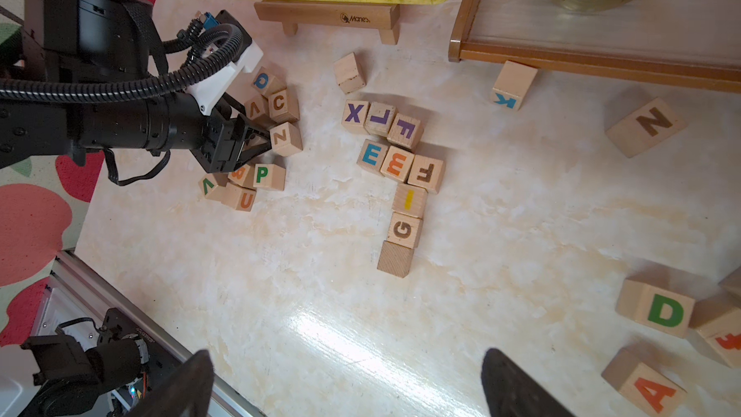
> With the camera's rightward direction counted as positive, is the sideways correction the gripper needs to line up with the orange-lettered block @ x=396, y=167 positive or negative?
positive
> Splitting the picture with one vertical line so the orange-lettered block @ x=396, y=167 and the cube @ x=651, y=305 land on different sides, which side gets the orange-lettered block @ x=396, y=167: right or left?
left
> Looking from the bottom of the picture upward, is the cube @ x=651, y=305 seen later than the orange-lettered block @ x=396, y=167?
no
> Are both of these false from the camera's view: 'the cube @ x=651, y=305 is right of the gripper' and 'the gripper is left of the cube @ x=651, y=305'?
no
